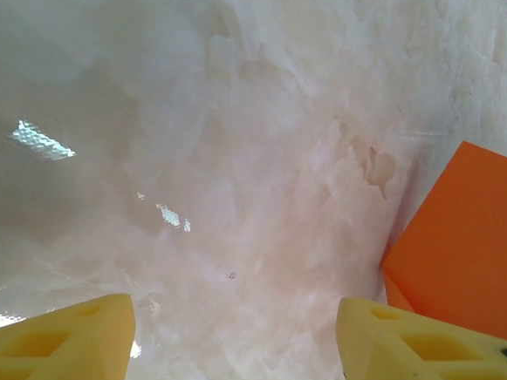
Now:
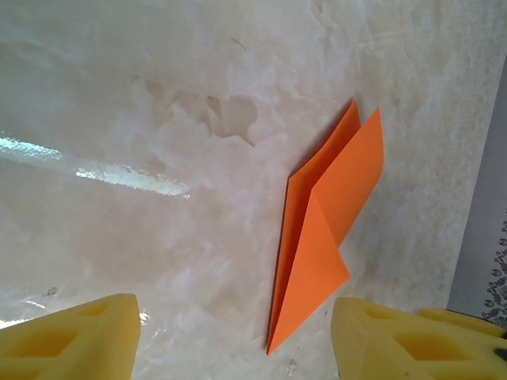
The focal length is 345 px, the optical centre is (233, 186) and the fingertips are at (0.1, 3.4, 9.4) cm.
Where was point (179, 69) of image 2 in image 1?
[361, 119]
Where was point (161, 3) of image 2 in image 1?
[367, 66]
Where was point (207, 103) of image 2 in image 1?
[368, 152]
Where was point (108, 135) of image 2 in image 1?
[307, 157]
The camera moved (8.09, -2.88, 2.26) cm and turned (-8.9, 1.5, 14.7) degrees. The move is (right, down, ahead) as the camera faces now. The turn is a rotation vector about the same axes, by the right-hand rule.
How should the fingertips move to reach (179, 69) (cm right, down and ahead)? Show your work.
Match in image 1: (361, 119)
Lens distortion: small
Without the rotation = (361, 119) rotated by (8.9, -1.5, -14.7) degrees = (328, 32)
Shift in x = 328 - 179 = 149 px
Pixels from centre = 328 - 233 = 95 px
Depth = (focal length * move right - pixels from centre * move ahead) / shift = (345 * 8.09 - 95 * 2.26) / 149 = (2791.05 - 214.7) / 149 = 2576.35 / 149 = 17.3 cm
Right of the camera = (x - centre x) * depth / focal length = (179 - 233) * 17.3 / 345 = -2.7 cm
Down from the camera = (y - centre y) * depth / focal length = (69 - 186) * 17.3 / 345 = -5.9 cm
From the fingertips = (right, down, depth) - fingertips = (-2.7, -5.9, 17.3) - (0.1, 3.4, 9.4) = (-2.8, -9.3, 7.9) cm
Is that point where the fingertips would close? no
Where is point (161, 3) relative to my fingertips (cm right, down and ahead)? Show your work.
Match in image 1: (367, 66)
Lens distortion: small
Without the rotation = (367, 66) rotated by (8.9, -1.5, -14.7) degrees = (323, -28)
Shift in x = 323 - 161 = 162 px
Pixels from centre = 323 - 233 = 90 px
Depth = (focal length * move right - pixels from centre * move ahead) / shift = (345 * 8.09 - 90 * 2.26) / 162 = (2791.05 - 203.4) / 162 = 2587.65 / 162 = 16.0 cm
Right of the camera = (x - centre x) * depth / focal length = (161 - 233) * 16.0 / 345 = -3.3 cm
Down from the camera = (y - centre y) * depth / focal length = (3 - 186) * 16.0 / 345 = -8.5 cm
From the fingertips = (right, down, depth) - fingertips = (-3.3, -8.5, 16.0) - (0.1, 3.4, 9.4) = (-3.4, -11.9, 6.6) cm
Is that point where the fingertips would close? no
